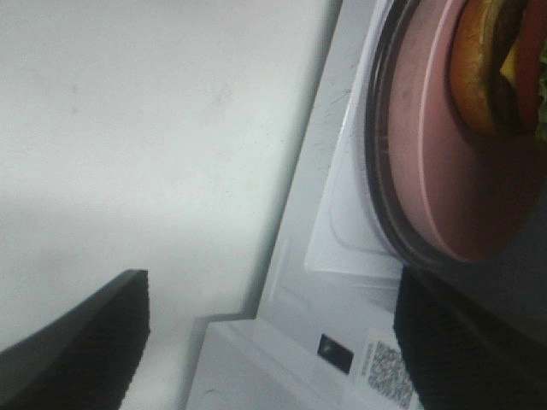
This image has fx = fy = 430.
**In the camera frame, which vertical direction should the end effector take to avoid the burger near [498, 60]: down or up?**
down

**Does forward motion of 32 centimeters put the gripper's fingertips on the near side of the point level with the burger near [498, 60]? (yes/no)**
no

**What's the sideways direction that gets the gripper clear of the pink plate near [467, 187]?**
left

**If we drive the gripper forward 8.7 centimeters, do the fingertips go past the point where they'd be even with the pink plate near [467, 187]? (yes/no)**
no

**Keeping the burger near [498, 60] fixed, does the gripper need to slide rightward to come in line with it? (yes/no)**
yes

